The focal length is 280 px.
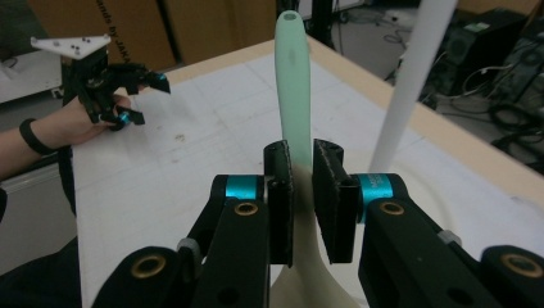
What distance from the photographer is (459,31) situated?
134.2 centimetres

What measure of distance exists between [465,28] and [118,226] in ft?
5.354

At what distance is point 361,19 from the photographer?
234.4 cm

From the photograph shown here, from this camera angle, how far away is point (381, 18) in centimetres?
234.3

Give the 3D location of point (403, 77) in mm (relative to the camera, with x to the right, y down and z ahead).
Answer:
(102, -59, 214)

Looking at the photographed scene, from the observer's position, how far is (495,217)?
1.104 feet

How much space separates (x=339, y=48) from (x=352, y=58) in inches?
6.83

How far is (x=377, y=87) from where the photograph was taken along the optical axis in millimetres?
552

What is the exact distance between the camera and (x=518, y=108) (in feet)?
4.503

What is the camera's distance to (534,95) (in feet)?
4.629

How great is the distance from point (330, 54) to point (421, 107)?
0.840 ft

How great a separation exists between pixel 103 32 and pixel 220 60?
1.393m

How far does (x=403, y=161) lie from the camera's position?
0.396m

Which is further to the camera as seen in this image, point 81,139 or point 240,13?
point 240,13

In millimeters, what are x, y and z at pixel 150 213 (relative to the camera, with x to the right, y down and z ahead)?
(-163, 81, 374)

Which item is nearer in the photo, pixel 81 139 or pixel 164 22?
pixel 81 139

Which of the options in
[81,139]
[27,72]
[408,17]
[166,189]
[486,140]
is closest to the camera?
[166,189]

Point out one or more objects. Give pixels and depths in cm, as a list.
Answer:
- utensil (293, 84): 12.4 cm
